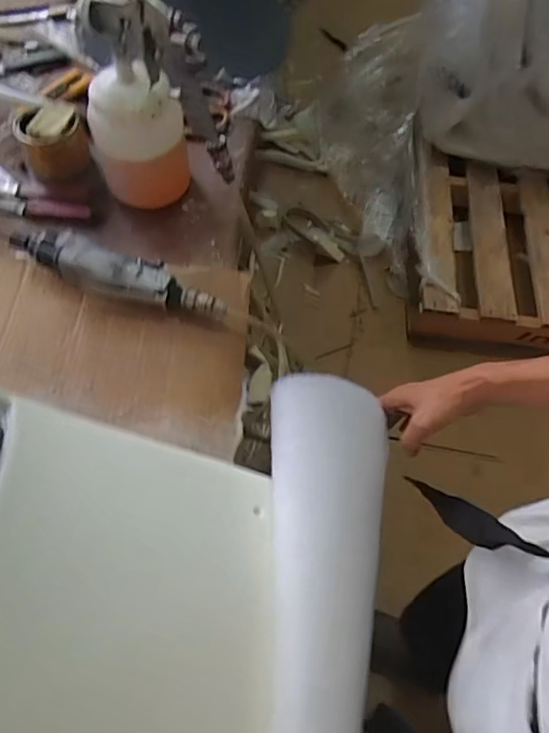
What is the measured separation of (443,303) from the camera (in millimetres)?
1378

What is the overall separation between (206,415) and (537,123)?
54.05 inches

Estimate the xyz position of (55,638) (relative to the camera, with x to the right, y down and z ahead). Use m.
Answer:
(-0.186, 0.231, 0.467)

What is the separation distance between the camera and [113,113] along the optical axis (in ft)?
2.040

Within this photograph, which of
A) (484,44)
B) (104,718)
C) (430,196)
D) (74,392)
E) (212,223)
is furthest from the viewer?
(430,196)

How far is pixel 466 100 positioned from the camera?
148.2 centimetres

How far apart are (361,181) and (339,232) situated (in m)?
0.177

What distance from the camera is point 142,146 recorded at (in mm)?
640

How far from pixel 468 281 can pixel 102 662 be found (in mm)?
1245

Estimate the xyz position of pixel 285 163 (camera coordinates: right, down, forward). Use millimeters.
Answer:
(36, -664, 1797)

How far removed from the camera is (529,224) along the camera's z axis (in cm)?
160.2

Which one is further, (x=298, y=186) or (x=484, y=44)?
(x=298, y=186)

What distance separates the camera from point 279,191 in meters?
1.719

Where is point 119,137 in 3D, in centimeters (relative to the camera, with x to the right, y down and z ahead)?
(-17.9, -26.5, 63.7)

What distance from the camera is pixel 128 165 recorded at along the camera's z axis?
659 mm

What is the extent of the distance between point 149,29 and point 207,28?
0.622m

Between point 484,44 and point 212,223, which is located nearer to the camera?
point 212,223

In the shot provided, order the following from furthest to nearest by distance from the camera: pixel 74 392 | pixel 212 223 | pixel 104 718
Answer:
1. pixel 212 223
2. pixel 74 392
3. pixel 104 718

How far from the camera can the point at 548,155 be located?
5.120 feet

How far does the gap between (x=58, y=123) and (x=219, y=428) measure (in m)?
0.454

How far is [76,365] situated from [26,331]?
0.243 feet

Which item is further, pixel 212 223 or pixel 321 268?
pixel 321 268

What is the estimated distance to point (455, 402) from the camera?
0.572 meters
